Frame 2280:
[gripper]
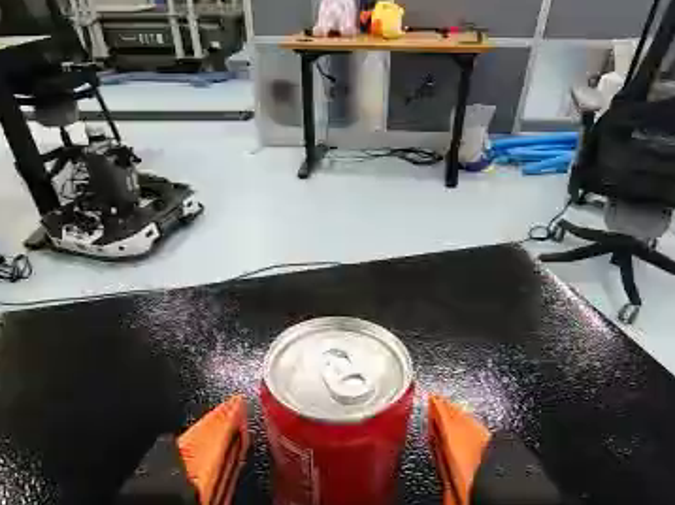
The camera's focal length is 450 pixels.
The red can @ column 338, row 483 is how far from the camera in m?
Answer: 0.15 meters
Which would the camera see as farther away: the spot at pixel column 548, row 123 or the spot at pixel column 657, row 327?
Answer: the spot at pixel column 548, row 123
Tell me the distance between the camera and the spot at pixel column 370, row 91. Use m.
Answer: 2.96 meters
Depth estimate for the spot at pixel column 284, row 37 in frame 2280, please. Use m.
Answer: 2.89 meters
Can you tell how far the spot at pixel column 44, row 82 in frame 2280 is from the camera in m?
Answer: 2.40 meters
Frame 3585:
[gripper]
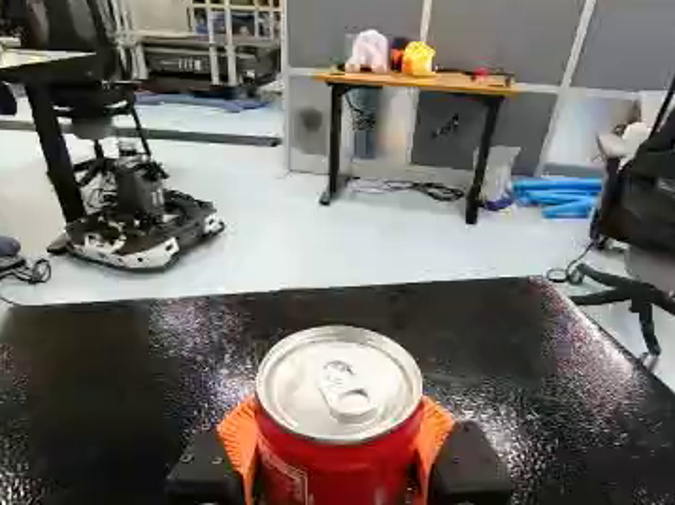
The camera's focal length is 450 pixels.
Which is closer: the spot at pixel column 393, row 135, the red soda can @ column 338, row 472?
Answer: the red soda can @ column 338, row 472
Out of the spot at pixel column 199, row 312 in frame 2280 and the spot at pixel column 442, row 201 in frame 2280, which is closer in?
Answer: the spot at pixel column 199, row 312 in frame 2280
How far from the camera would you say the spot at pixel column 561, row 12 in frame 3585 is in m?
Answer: 2.68 meters
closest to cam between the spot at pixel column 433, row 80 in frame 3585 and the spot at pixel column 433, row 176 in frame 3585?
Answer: the spot at pixel column 433, row 80 in frame 3585
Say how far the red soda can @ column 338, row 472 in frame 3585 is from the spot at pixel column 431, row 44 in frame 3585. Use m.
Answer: 3.00 meters
